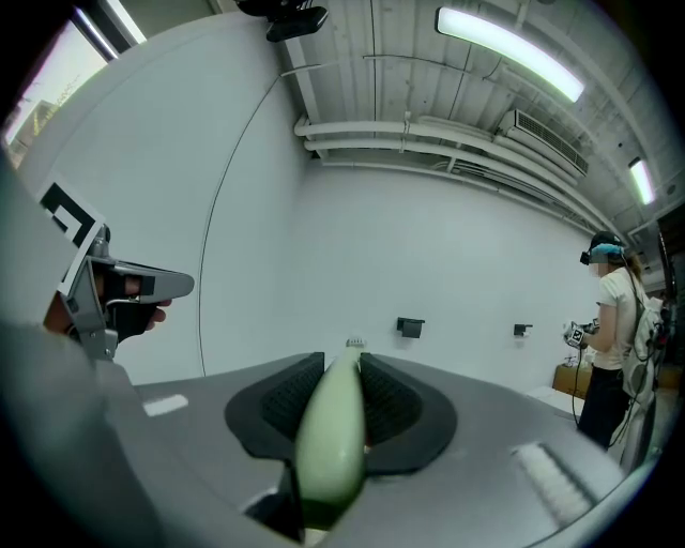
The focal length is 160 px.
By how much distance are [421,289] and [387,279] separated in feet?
0.879

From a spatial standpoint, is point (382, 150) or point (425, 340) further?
point (382, 150)

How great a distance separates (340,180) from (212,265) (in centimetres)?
141.3

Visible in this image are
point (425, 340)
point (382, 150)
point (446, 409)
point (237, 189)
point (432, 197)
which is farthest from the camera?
point (382, 150)

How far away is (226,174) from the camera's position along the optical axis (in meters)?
0.674

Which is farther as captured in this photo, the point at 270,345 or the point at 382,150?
the point at 382,150

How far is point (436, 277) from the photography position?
3.838ft

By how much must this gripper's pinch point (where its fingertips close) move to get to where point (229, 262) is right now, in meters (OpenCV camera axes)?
(-0.633, -0.117, 0.707)

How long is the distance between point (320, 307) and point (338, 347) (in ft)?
1.075

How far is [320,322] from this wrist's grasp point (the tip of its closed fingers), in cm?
114.3

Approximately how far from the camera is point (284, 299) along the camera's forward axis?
127.9 centimetres

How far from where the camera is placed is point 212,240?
26.68 inches

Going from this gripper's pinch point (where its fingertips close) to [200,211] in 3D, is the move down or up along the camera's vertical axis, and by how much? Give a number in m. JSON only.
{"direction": "up", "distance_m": 0.344}

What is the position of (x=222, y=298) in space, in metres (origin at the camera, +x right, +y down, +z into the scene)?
(-0.665, 0.134, 0.774)

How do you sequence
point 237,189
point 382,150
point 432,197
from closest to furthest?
1. point 237,189
2. point 432,197
3. point 382,150

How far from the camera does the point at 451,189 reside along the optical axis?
1.360 metres

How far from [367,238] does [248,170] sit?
100.3cm

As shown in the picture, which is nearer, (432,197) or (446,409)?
(446,409)

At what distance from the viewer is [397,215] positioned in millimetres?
1350

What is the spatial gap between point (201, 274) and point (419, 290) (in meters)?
1.374

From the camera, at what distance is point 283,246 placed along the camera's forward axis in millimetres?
1387

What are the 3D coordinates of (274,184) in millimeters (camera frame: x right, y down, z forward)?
(-530, -704, 1125)

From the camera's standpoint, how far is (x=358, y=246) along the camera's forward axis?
1.319 m

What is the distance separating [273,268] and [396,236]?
1058 millimetres

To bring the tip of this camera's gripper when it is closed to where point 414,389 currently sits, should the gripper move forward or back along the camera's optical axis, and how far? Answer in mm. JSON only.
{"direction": "back", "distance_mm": 49}

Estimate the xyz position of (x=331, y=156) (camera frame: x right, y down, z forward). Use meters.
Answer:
(-0.125, -1.378, 1.656)

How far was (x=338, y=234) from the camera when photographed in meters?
1.369
